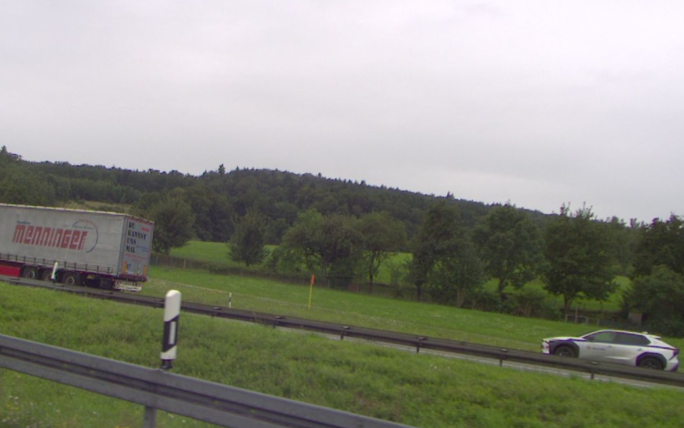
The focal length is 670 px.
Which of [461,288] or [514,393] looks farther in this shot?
[461,288]

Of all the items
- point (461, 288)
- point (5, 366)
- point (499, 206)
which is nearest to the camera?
point (5, 366)

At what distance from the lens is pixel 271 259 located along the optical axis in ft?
231

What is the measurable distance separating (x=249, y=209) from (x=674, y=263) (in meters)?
44.6

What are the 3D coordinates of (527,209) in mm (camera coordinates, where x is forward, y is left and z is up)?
(74088, -19025, 271)

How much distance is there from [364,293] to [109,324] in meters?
54.9

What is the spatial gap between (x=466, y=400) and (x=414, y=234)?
6124cm

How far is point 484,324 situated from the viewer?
50890mm

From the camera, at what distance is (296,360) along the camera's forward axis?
1052cm

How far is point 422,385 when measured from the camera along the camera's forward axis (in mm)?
9748

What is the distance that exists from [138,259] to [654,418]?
26243 millimetres

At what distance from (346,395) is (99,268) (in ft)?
83.3

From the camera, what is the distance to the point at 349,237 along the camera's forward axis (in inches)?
2593

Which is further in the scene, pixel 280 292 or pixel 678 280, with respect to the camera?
pixel 678 280

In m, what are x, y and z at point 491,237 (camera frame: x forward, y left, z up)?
(71.93, -15.02, -2.52)

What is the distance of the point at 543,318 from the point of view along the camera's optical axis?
56470mm

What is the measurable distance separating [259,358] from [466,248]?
191ft

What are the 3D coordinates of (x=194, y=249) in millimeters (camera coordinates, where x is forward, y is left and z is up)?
(77092, 17396, -3945)

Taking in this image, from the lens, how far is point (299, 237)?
66.3 meters

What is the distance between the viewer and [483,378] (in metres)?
10.5

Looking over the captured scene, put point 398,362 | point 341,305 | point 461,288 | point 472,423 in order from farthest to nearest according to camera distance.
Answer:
point 461,288 > point 341,305 > point 398,362 > point 472,423

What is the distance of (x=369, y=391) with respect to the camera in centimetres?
922

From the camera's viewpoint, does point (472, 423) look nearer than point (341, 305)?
Yes
